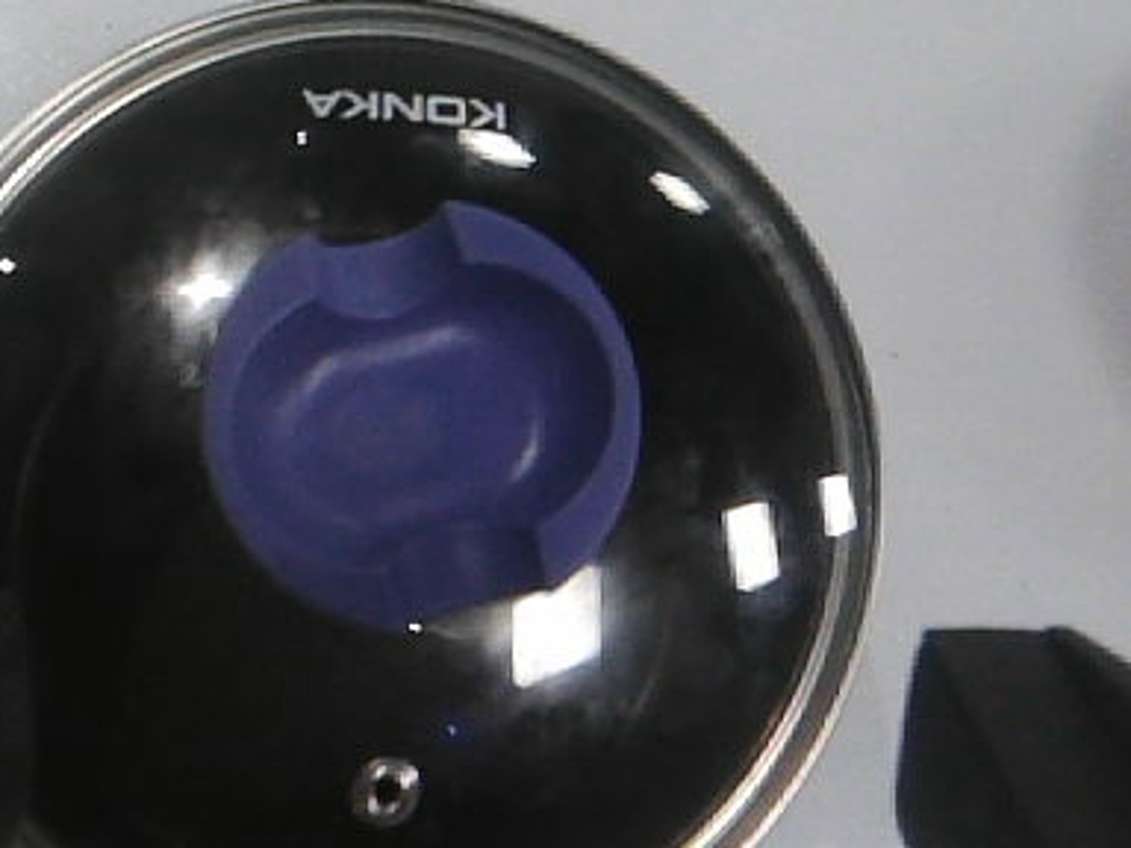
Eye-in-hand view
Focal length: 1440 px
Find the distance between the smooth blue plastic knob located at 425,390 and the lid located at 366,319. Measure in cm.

1.3

